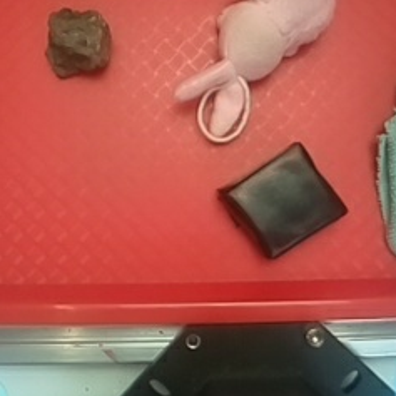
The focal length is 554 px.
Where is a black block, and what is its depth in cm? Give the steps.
Pixel: (281, 201)
Opposite edges: (244, 228), (323, 177)
Size in the image = √((323 − 244)² + (228 − 177)²) = 94 px
Actual size ≈ 4.5 cm
Depth = focal length × actual size / size in the image = 554 × 4.5 / 94 = 26.5 cm
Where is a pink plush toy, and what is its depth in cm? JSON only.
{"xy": [268, 29], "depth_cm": 25.7}
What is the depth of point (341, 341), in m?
0.266
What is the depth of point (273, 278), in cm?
28.3
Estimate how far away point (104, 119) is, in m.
0.286
